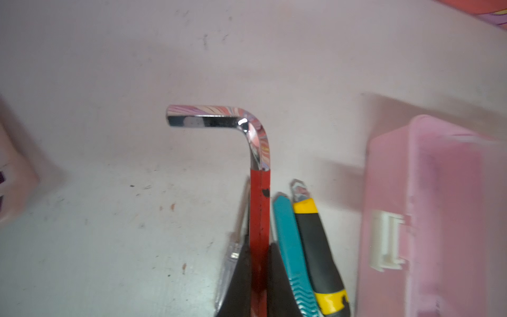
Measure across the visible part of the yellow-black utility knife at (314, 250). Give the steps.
Physical size ~ 3.3 cm
Edge pixels: (304, 254), (328, 245)
Apparent size = sqrt((328 - 304)**2 + (254 - 245)**2) = 26 px
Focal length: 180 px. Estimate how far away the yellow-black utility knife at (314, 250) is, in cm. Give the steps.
Distance = focal length * physical size / apparent size = 180 * 3.3 / 26 = 22.8 cm
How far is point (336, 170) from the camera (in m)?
0.252
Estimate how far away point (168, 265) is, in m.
0.194
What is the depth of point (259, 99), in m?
0.242
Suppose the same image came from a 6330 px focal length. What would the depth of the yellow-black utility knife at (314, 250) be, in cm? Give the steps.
Distance = focal length * physical size / apparent size = 6330 * 3.3 / 26 = 803.4 cm
